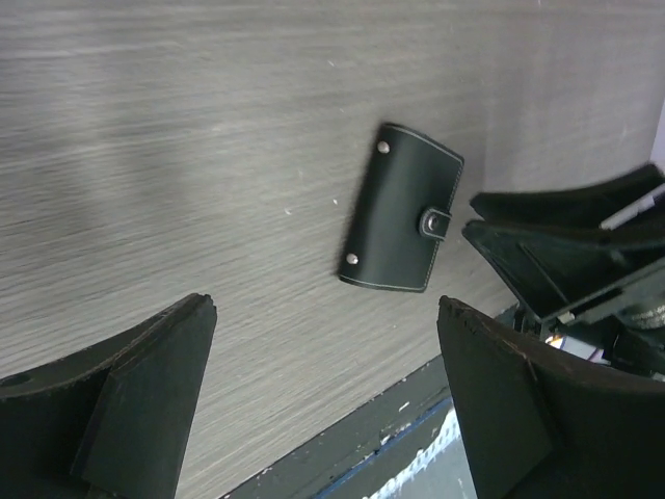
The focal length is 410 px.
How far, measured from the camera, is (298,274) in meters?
0.252

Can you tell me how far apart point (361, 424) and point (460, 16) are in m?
0.315

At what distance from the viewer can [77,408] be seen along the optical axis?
0.068 metres

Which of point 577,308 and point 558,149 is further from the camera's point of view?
point 558,149

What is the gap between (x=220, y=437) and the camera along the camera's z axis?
0.812 ft

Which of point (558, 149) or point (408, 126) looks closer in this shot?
point (408, 126)

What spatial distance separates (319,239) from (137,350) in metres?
0.169

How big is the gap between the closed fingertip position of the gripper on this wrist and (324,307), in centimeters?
12.4

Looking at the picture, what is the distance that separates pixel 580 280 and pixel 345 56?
201 mm

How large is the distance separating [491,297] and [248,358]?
0.893 ft

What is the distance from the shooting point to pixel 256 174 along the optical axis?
21.5cm

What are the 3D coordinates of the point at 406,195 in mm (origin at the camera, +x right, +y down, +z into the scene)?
(48, -37, 268)

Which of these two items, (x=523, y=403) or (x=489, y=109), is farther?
(x=489, y=109)

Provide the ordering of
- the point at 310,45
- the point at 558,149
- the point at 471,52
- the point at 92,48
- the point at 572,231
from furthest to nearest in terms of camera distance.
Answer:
the point at 558,149
the point at 471,52
the point at 572,231
the point at 310,45
the point at 92,48

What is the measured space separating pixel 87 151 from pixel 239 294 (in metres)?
0.103

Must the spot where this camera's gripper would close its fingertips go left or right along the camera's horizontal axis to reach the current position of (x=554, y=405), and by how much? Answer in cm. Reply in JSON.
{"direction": "right", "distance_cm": 4.3}

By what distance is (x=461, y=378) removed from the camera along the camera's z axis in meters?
0.122

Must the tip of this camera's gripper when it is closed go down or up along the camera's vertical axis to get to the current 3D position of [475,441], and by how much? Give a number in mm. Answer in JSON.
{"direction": "down", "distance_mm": 34}

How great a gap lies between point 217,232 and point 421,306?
0.194 meters

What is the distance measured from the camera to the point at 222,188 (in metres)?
0.206

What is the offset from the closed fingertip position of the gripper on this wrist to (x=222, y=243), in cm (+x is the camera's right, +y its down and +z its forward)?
(-5.5, -2.2, 6.5)

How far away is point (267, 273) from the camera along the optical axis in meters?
0.237

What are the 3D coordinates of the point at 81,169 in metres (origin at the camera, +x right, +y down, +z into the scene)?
(-0.103, -0.034, 0.166)

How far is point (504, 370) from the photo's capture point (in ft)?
0.303

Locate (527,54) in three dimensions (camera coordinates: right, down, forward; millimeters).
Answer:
(162, -165, 338)

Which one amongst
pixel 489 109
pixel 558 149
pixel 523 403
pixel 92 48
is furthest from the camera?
pixel 558 149

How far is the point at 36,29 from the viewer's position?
14.6cm
